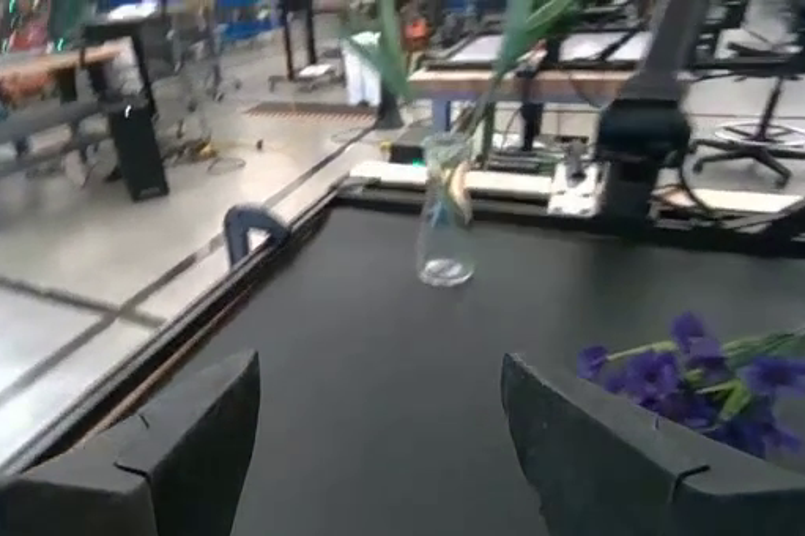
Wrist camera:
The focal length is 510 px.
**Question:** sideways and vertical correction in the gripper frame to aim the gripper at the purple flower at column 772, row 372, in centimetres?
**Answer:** To line the gripper up with the purple flower at column 772, row 372 in its own frame, it should move 25 cm right and 10 cm down.

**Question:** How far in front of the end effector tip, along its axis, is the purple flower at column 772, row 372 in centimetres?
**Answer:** 18 cm ahead.

